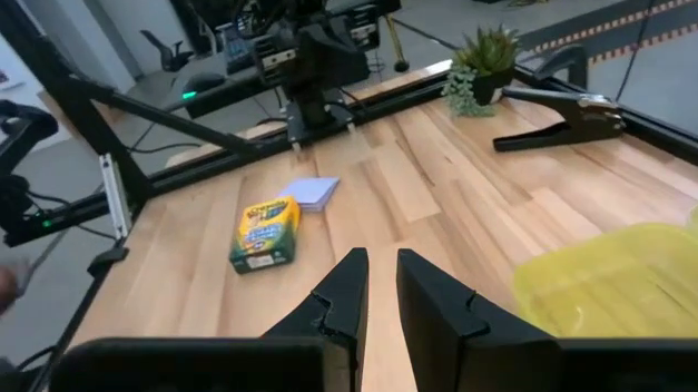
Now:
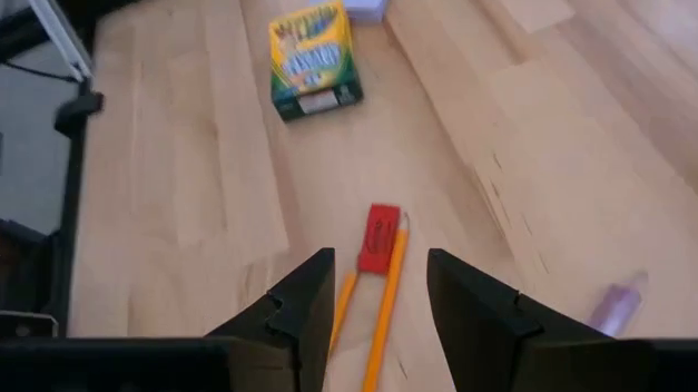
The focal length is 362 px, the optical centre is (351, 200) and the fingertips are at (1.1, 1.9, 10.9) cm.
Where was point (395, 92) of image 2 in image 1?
[315, 257]
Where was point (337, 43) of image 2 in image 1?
[282, 223]
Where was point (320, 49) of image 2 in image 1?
[270, 226]
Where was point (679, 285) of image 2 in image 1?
out of view
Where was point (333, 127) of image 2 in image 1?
[267, 279]
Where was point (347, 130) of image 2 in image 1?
[277, 281]
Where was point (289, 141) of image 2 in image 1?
[237, 288]
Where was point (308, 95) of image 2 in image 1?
[254, 255]
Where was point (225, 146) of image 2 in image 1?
[193, 290]
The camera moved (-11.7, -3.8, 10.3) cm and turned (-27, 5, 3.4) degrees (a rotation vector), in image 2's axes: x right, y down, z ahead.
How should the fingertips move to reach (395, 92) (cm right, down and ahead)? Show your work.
In image 1: (315, 257)
Lens distortion: small
Corrected for the turn = (315, 257) rotated by (27, -5, -3.4) degrees = (278, 85)
Parallax in x = 278 - 395 = -117 px
Pixels from centre = 278 - 351 = -73 px
Depth = (focal length · move right - pixels from centre · move ahead) / parallax = (362 · (-11.7) - (-73) · 10.3) / (-117) = (-4235.4 - (-751.9)) / (-117) = -3483.5 / (-117) = 29.8 cm
Right of the camera = (x - centre x) · depth / focal length = (395 - 351) · 29.8 / 362 = 3.6 cm
Down from the camera = (y - centre y) · depth / focal length = (92 - 200) · 29.8 / 362 = -8.9 cm
From the fingertips = (right, down, depth) - fingertips = (3.6, -8.9, 29.8) - (1.1, 1.9, 10.9) = (2.5, -10.8, 18.9) cm
Is that point where the fingertips would close? no
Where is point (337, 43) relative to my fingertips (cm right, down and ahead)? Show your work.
In image 1: (282, 223)
Lens distortion: small
Corrected for the turn = (282, 223) rotated by (27, -5, -3.4) degrees = (237, 48)
Parallax in x = 237 - 337 = -100 px
Pixels from centre = 237 - 351 = -114 px
Depth = (focal length · move right - pixels from centre · move ahead) / parallax = (362 · (-11.7) - (-114) · 10.3) / (-100) = (-4235.4 - (-1174.2)) / (-100) = -3061.2 / (-100) = 30.6 cm
Right of the camera = (x - centre x) · depth / focal length = (337 - 351) · 30.6 / 362 = -1.2 cm
Down from the camera = (y - centre y) · depth / focal length = (43 - 200) · 30.6 / 362 = -13.3 cm
From the fingertips = (right, down, depth) - fingertips = (-1.2, -13.3, 30.6) - (1.1, 1.9, 10.9) = (-2.3, -15.2, 19.7) cm
Is that point where the fingertips would close? no
